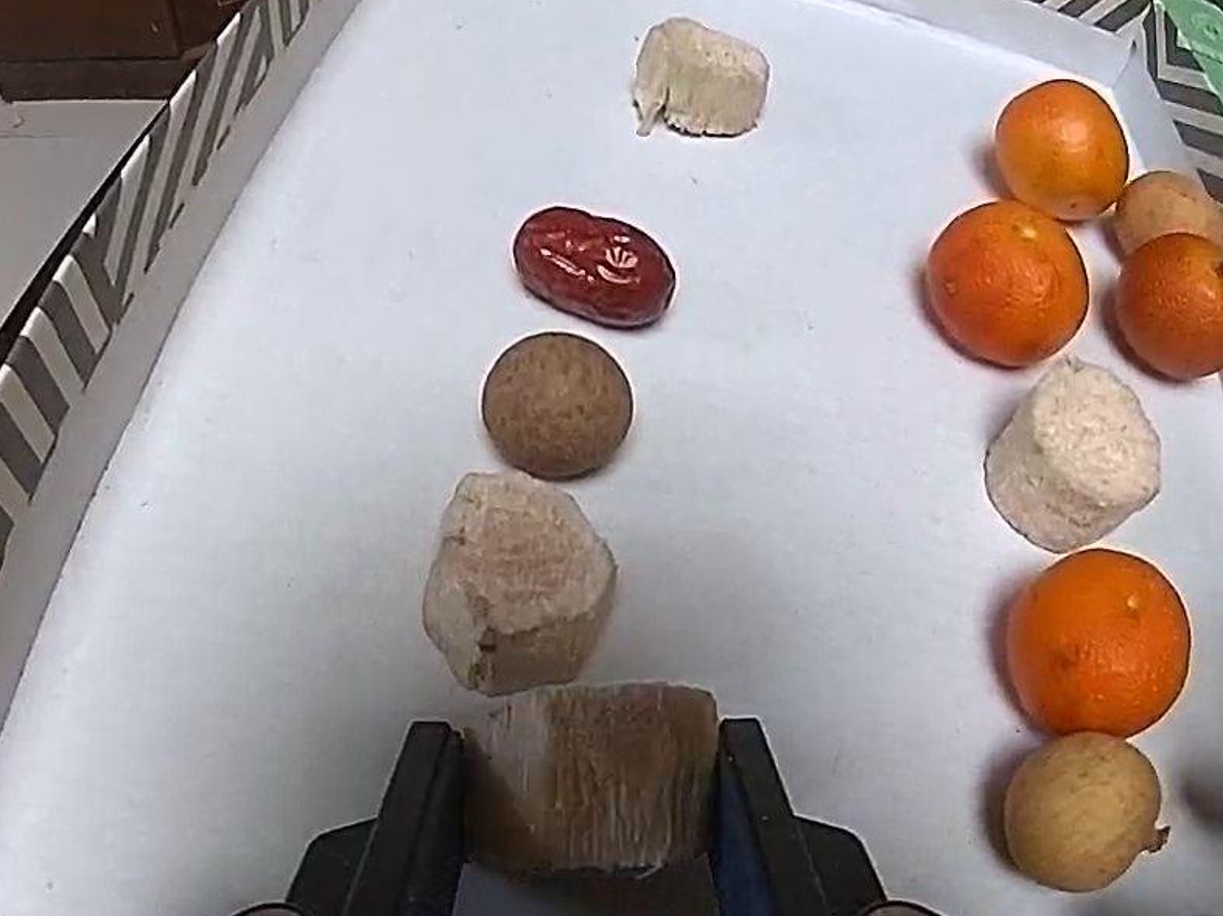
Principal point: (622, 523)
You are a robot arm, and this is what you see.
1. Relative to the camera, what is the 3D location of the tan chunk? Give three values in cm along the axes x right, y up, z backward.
(0.1, -3.1, -10.4)
